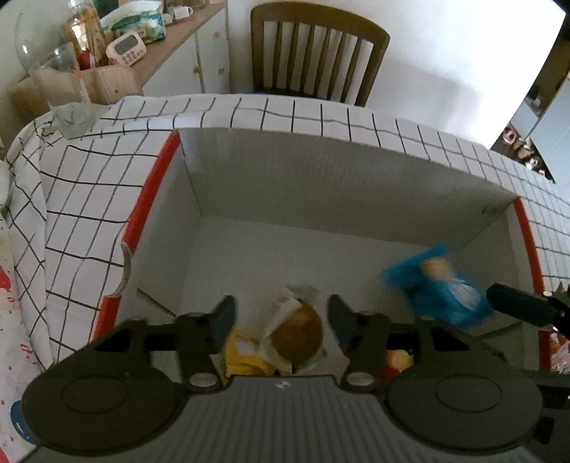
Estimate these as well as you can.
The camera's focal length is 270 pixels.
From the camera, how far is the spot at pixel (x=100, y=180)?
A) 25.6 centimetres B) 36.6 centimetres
A

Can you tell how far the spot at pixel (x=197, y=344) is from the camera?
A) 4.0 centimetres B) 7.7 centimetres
B

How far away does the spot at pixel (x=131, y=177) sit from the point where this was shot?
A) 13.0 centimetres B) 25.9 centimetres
B

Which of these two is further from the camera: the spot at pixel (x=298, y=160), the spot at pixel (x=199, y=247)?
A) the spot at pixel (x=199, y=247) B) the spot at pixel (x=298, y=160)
A

